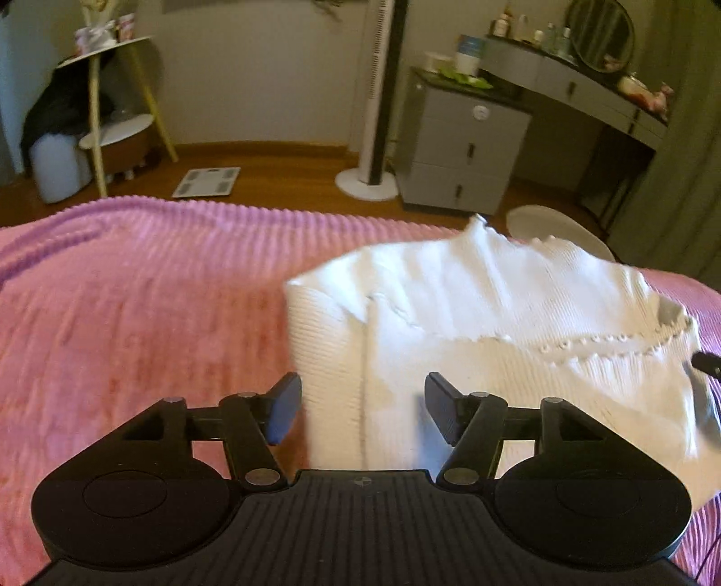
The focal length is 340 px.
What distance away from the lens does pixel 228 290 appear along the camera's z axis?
25.8 centimetres

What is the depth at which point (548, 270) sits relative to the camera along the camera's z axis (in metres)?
0.33

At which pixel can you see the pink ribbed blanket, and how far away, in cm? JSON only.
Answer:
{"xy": [135, 324], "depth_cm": 22.4}

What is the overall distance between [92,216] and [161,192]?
117.8 cm

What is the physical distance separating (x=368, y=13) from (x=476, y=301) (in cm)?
145.7

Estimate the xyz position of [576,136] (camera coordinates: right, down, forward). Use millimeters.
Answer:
(1166, -894, 1390)

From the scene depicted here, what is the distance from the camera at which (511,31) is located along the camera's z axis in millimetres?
963

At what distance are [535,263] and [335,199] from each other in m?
1.10

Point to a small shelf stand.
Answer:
(94,105)

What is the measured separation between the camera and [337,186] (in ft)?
4.57

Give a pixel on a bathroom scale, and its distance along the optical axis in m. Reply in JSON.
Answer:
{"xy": [207, 181], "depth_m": 1.323}

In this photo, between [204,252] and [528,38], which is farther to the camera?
[528,38]

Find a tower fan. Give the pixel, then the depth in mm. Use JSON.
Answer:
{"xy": [379, 94], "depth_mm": 1099}

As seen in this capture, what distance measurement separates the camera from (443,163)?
45.21 inches

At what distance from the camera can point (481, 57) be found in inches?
42.12

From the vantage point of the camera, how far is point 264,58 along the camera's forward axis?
1182 millimetres

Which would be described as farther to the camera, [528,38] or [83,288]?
[528,38]

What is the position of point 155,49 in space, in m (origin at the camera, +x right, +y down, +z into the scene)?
(-0.949, -1.180, 1.023)

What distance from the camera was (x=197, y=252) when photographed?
11.21 inches

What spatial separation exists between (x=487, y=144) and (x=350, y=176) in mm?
620

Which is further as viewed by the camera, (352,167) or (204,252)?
(352,167)
